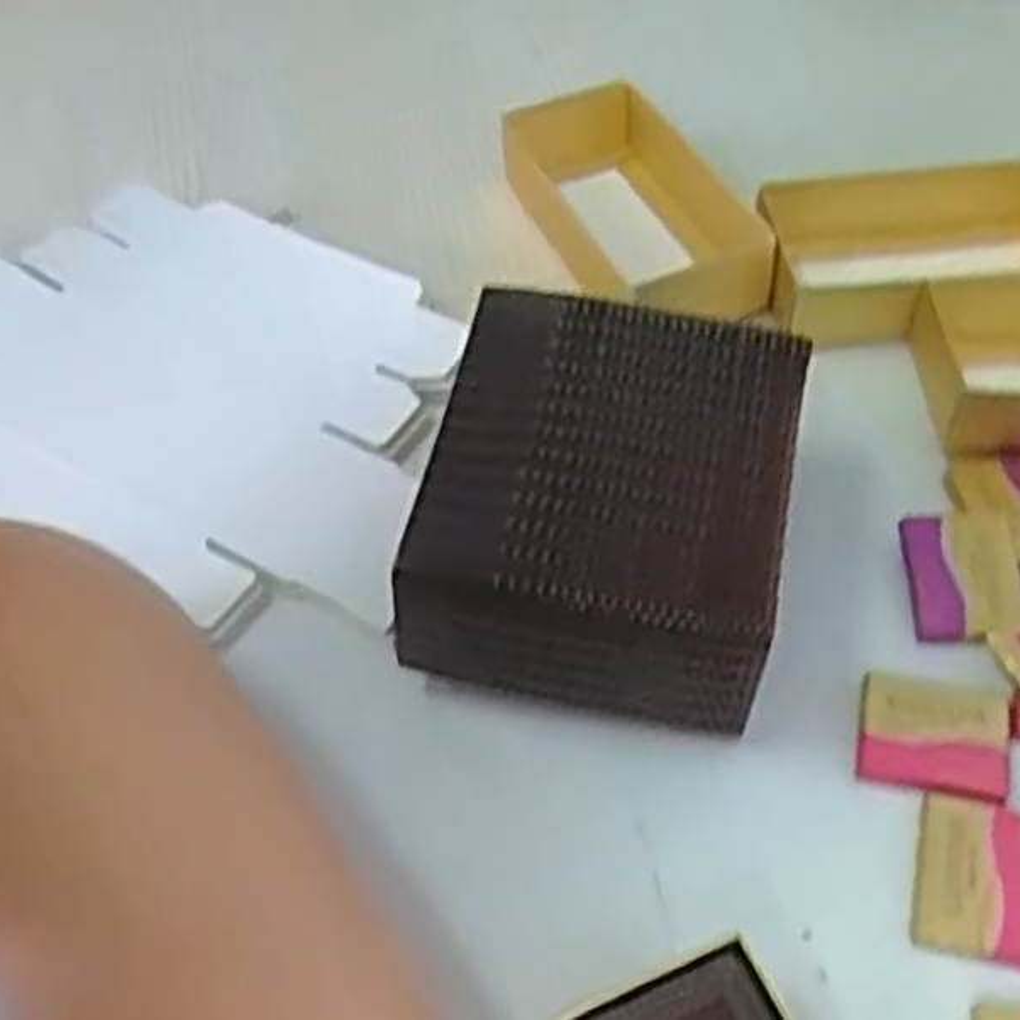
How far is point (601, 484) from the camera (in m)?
0.317
